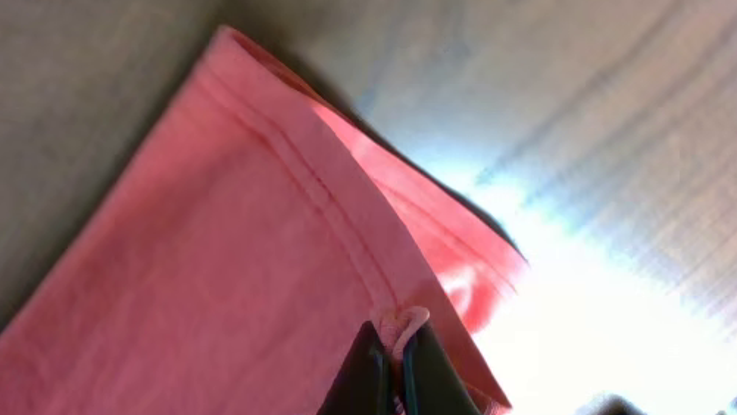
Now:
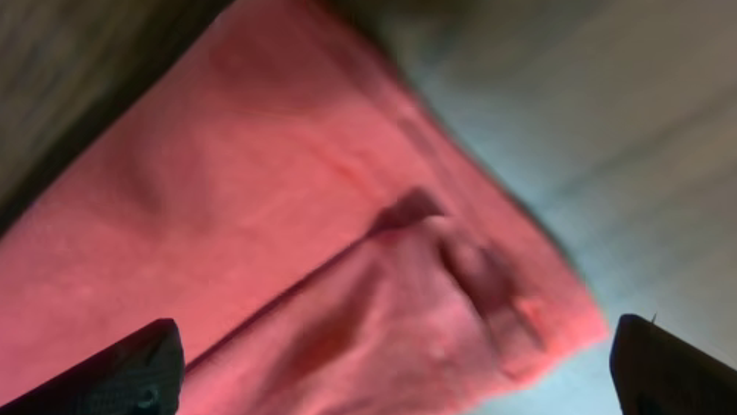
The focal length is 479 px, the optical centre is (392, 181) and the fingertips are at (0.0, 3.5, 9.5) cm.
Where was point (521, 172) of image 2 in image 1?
[450, 167]
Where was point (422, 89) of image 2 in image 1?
[366, 118]
